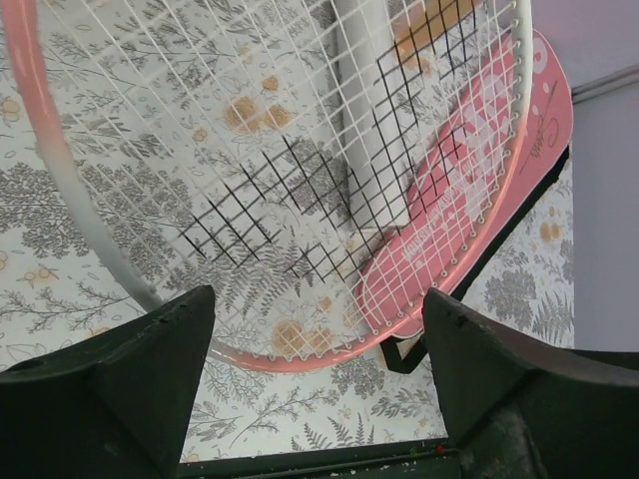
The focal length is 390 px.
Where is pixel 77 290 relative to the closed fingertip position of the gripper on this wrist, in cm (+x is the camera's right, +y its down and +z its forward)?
(-19.2, 1.9, 15.8)

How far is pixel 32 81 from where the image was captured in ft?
0.34

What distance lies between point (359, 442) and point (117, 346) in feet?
1.40

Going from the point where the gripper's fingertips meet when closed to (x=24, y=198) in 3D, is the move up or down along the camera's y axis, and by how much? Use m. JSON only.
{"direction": "up", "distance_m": 0.054}

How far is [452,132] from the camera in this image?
0.57 m

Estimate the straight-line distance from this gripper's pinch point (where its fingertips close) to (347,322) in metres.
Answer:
0.31

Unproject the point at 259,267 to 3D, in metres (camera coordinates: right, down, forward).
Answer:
(-0.063, 0.025, 0.397)

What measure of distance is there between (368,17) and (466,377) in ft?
1.47

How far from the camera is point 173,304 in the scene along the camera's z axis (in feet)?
0.38

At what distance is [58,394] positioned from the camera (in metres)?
0.06

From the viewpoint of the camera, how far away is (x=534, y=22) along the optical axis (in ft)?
2.35

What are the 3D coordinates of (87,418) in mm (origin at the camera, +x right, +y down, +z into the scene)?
(-42, 31, 69)

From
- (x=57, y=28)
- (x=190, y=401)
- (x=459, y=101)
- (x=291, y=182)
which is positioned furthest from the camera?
(x=459, y=101)

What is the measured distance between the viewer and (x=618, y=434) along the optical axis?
0.176ft

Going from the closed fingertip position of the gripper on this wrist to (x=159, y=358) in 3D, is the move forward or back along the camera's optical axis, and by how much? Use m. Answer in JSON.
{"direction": "back", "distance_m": 0.051}

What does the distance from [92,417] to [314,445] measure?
0.39 m

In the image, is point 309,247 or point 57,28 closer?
point 57,28

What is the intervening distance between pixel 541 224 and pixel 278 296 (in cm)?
56.5

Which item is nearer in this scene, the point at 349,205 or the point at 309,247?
the point at 309,247

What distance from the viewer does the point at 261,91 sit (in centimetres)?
41.8

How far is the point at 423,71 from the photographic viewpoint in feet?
1.89

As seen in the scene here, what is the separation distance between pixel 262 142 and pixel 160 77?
0.11 metres

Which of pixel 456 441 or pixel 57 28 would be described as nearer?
pixel 456 441

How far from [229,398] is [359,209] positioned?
0.774ft

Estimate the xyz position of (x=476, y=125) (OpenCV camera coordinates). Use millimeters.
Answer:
(244, -185, 607)

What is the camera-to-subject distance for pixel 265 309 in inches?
15.58

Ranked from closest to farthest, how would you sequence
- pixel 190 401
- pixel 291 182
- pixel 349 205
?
pixel 190 401
pixel 291 182
pixel 349 205
